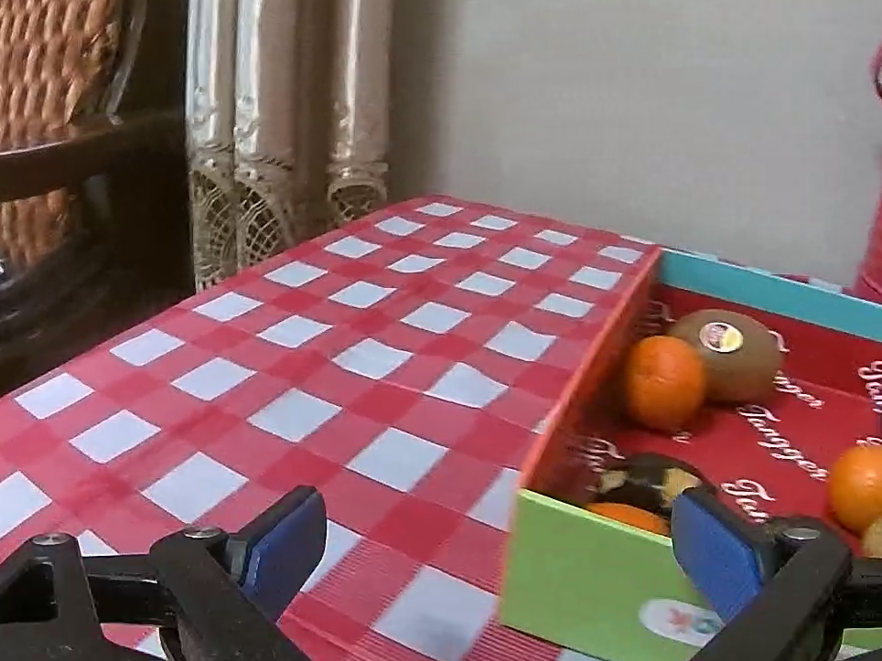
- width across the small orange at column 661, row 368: 38 mm
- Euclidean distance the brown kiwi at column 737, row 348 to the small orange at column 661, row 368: 47 mm
